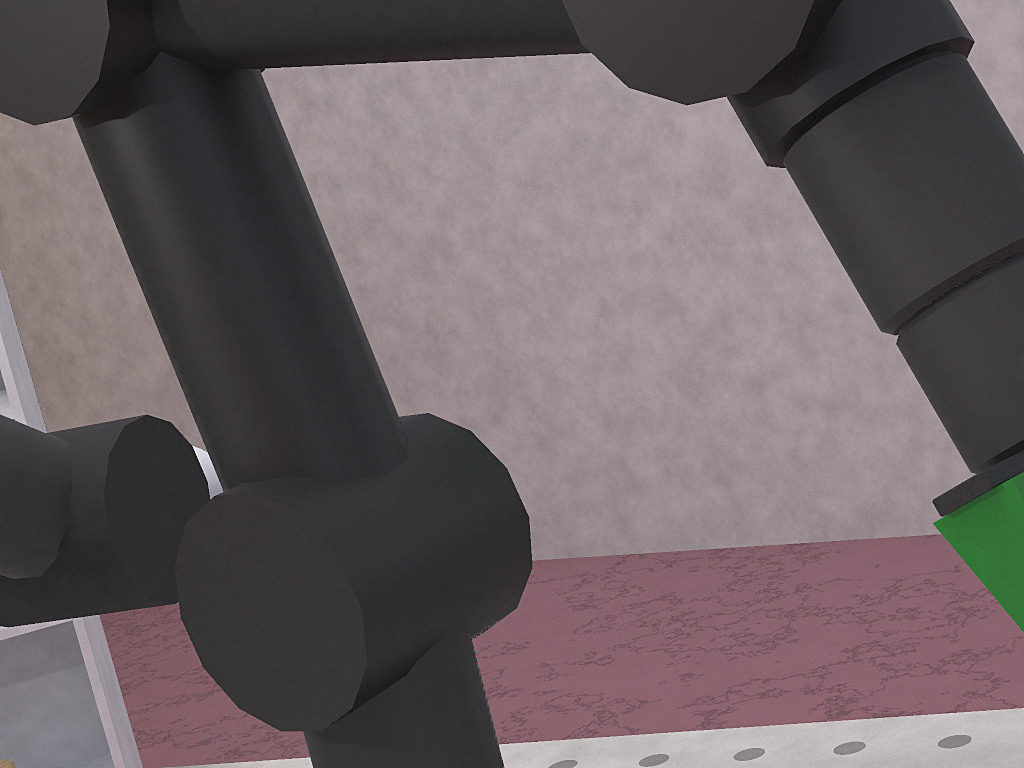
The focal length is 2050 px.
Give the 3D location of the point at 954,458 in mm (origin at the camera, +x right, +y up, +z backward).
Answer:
(830, -140, -3839)

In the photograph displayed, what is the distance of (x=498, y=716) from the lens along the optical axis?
3468 millimetres

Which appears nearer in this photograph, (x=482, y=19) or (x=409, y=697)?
(x=482, y=19)

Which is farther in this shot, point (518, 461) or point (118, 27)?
point (518, 461)

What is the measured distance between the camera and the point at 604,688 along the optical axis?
347.7 cm

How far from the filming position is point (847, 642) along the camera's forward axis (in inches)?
133.98

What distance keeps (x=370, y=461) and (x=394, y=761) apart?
0.393 ft

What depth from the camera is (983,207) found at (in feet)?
2.062

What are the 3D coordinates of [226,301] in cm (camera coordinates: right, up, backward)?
(-11.1, 3.2, -79.7)

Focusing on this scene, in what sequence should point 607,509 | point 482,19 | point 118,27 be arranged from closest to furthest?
point 482,19, point 118,27, point 607,509

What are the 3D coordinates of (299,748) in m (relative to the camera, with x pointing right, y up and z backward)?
(-0.370, -0.634, -3.561)

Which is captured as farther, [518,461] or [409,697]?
[518,461]

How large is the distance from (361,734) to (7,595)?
0.401m

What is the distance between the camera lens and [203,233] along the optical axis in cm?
79.6

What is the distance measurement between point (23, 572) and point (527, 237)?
316.2 centimetres

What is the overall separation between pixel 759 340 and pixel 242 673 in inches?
127.87

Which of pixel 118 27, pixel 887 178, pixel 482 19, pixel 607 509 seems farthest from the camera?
pixel 607 509

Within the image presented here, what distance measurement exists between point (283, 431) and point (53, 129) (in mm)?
4305

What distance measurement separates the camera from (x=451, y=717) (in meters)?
0.821

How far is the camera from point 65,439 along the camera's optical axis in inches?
45.17

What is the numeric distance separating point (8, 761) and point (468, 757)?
57.23 inches

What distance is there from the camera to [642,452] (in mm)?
4230

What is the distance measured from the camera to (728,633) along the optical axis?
3610mm
